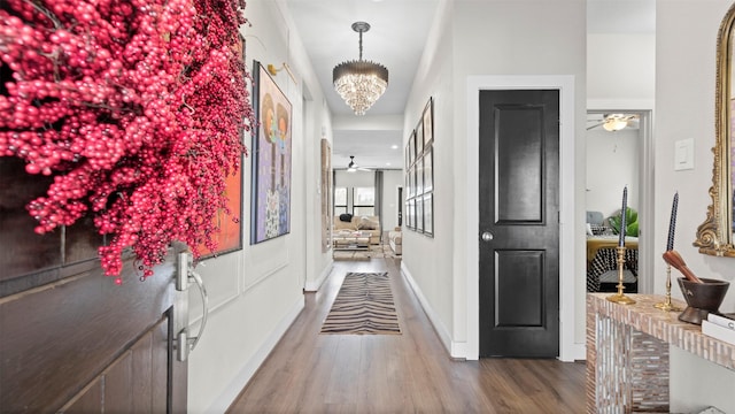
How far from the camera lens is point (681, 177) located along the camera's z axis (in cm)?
152

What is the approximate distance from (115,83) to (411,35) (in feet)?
12.7

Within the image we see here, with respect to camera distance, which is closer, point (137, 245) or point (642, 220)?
point (137, 245)

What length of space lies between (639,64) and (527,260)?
7.97 feet

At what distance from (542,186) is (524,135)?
42 cm

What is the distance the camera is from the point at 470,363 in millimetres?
2695

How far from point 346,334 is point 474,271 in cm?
130

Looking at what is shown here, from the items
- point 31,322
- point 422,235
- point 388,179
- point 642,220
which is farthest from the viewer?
point 388,179

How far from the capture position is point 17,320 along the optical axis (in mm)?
456

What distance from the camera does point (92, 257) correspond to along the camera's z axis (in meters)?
0.61

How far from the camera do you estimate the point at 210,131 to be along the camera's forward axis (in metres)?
0.75

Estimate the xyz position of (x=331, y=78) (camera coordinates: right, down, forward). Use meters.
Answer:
(-0.50, -1.78, 5.16)

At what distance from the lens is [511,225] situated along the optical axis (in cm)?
282

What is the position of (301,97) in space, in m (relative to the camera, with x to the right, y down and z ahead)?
(-0.74, -1.23, 4.14)

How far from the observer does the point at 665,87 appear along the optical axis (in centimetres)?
160

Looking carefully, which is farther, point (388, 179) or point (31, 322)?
point (388, 179)

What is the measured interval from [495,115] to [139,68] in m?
2.71

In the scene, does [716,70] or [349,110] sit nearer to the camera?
[716,70]

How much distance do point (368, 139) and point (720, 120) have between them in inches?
280

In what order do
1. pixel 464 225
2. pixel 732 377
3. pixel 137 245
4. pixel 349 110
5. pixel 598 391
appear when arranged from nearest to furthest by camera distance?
pixel 137 245 < pixel 732 377 < pixel 598 391 < pixel 464 225 < pixel 349 110

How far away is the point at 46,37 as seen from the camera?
43cm

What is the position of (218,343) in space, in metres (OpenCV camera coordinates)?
(-0.77, 0.71, 1.93)

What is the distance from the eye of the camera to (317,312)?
402cm
